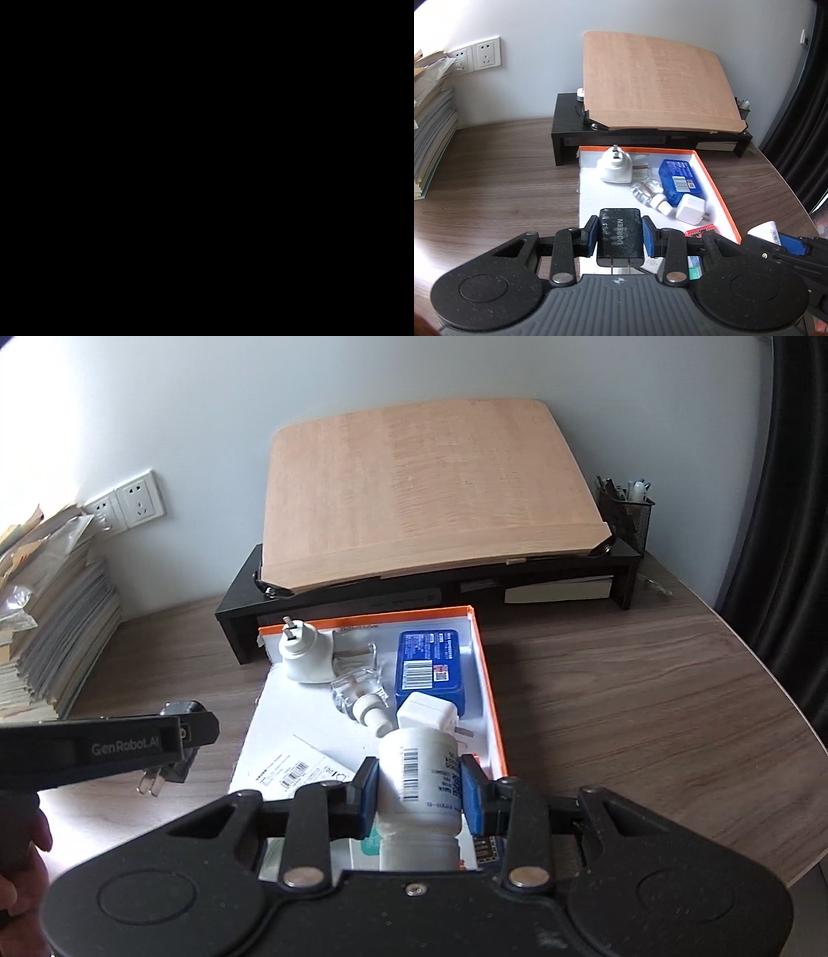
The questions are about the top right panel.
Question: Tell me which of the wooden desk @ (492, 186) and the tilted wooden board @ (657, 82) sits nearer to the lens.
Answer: the wooden desk

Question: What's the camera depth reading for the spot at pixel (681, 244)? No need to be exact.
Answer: approximately 0.09 m

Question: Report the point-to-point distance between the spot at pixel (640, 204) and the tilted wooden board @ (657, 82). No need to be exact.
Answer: approximately 0.26 m

